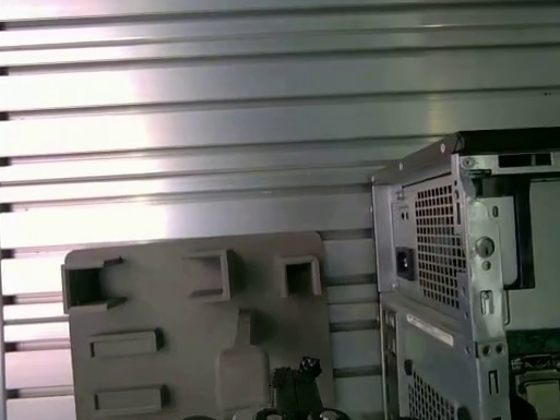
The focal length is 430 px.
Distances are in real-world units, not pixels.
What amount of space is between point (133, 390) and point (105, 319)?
63mm

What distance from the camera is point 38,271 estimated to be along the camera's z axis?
1.182 ft

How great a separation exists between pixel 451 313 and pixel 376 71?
0.225 metres

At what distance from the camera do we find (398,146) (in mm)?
383

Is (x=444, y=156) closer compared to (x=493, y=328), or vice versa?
(x=493, y=328)

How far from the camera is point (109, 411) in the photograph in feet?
1.118

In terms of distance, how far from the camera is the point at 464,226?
0.210 m

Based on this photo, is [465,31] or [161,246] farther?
[465,31]

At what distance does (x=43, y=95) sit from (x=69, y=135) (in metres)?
0.043

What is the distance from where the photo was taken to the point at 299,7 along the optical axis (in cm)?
38.4

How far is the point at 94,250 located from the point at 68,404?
0.133 m

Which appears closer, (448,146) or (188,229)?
(448,146)

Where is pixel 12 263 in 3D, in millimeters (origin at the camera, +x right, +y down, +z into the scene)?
(-229, 46, 359)

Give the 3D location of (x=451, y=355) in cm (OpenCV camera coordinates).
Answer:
(9.2, 7.8, 23.2)

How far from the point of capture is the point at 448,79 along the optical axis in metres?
0.388

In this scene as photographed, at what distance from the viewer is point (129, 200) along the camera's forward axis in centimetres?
36.8

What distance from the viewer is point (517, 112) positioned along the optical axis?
1.281 ft
